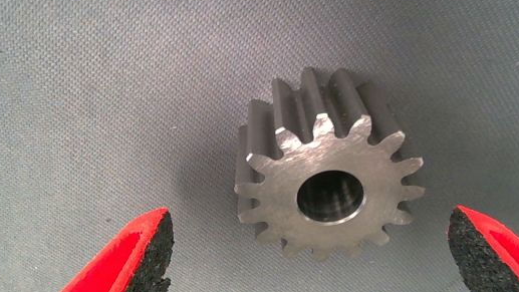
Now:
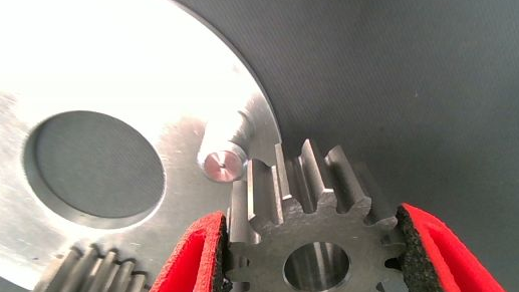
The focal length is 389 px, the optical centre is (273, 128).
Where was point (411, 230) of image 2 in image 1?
on the gripper
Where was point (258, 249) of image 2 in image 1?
moved
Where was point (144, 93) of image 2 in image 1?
out of view
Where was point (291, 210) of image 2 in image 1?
moved
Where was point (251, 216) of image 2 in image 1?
moved
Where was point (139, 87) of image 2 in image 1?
out of view
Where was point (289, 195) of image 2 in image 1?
moved
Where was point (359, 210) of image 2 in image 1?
moved
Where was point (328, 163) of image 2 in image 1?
on the gripper
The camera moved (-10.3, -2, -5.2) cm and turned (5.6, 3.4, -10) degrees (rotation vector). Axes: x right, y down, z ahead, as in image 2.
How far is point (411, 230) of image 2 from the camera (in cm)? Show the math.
Same point in image 1: it moves with the camera, so can't triangulate
Estimated depth ≈ 8.3 cm
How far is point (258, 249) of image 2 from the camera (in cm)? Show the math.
Same point in image 1: it moved, so can't triangulate
Estimated depth ≈ 8.2 cm
